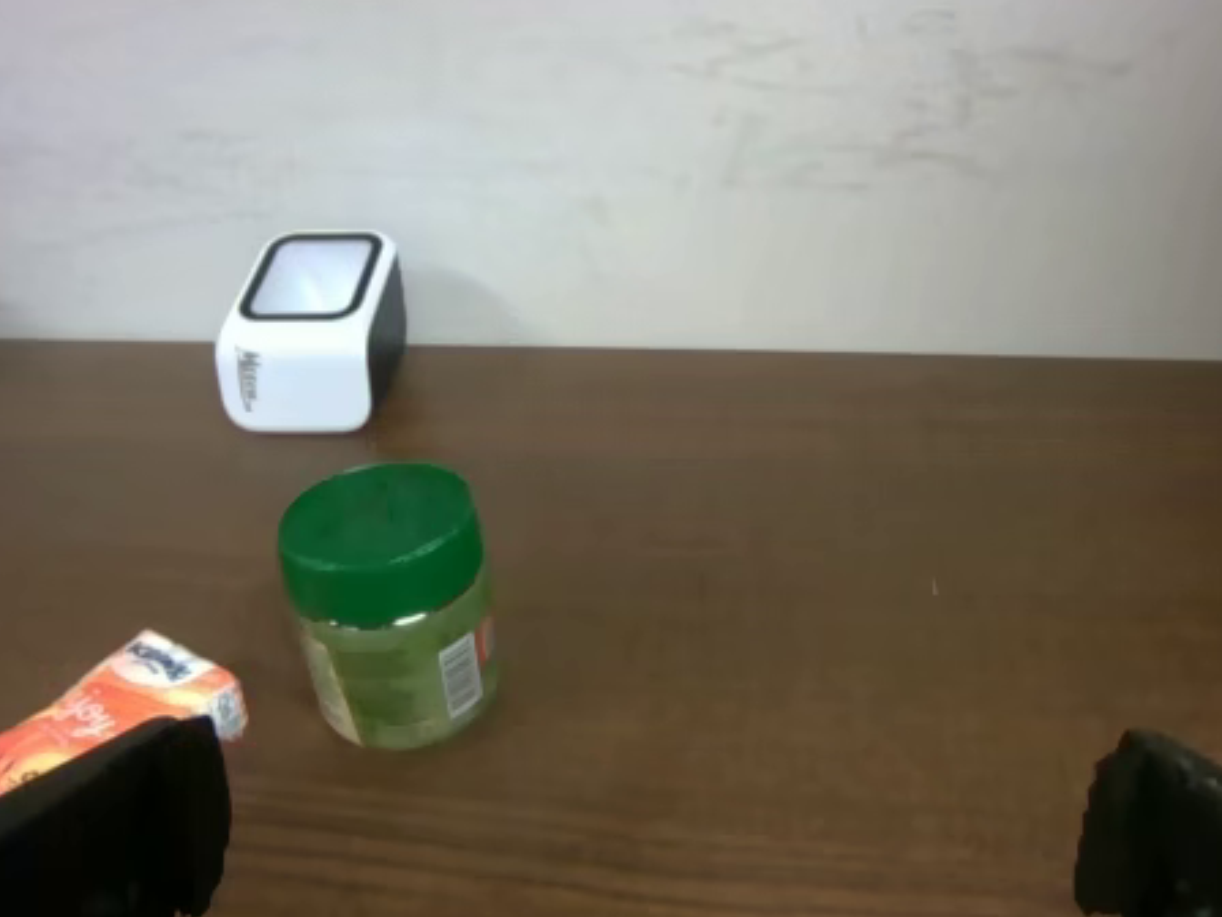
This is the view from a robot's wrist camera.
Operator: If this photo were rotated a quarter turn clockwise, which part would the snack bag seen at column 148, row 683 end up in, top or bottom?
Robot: Top.
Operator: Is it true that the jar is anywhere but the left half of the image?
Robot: No.
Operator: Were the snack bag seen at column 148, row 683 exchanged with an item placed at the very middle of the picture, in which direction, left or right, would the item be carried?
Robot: Left.
